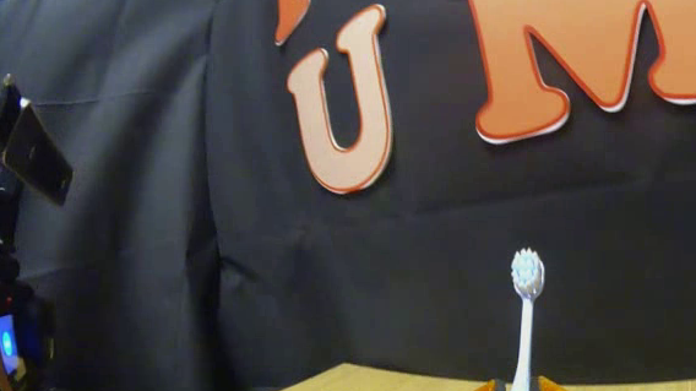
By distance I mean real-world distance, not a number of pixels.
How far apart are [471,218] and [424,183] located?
9.1 centimetres

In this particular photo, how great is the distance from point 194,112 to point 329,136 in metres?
0.462

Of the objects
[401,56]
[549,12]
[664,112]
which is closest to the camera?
[664,112]

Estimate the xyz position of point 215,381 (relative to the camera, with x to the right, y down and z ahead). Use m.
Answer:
(-0.346, 0.441, 0.764)

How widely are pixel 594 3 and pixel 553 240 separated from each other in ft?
1.055

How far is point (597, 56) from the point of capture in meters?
0.331

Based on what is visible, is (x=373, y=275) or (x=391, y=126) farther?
(x=373, y=275)

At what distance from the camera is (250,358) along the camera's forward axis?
33.08 inches

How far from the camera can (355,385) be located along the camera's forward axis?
640 mm

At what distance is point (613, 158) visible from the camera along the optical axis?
338 millimetres

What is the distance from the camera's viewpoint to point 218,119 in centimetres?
92.6

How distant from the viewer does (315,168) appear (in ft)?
2.433

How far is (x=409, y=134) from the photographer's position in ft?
1.809

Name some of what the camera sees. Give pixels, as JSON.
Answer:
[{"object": "white toothbrush", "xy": [523, 336]}]

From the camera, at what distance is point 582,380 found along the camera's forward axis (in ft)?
1.304

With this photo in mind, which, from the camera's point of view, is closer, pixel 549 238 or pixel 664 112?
pixel 664 112

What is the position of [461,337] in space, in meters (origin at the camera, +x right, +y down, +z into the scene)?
(0.157, 0.242, 0.538)

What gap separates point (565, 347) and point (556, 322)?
0.043m
